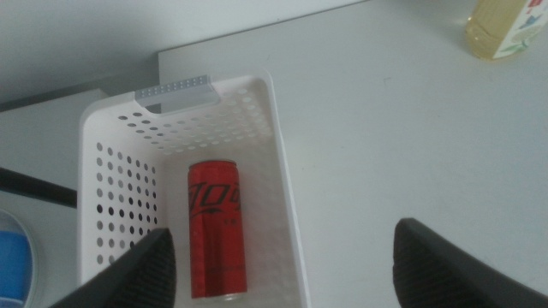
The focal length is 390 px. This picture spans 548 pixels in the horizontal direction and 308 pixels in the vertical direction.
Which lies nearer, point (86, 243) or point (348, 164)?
point (86, 243)

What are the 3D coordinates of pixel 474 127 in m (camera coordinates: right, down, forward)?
(0.216, -0.032, 0.429)

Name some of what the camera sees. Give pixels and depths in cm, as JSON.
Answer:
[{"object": "can", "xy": [216, 228], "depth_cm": 39.0}]

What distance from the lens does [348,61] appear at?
0.489 meters

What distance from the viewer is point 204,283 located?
0.371 meters

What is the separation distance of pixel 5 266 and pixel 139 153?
0.221 metres

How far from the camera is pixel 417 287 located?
102mm

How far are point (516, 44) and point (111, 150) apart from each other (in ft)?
1.441

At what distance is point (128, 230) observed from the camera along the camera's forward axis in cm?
39.2

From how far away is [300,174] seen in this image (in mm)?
449

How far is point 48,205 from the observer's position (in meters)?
0.512

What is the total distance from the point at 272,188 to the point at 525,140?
276mm

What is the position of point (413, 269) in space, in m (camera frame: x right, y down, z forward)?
(0.036, 0.031, 0.104)

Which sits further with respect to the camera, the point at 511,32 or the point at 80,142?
the point at 511,32

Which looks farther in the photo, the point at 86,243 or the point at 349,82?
the point at 349,82

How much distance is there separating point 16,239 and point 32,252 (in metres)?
0.026

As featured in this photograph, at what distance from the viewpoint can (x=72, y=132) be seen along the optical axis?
1.795 ft

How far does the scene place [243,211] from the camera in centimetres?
44.2
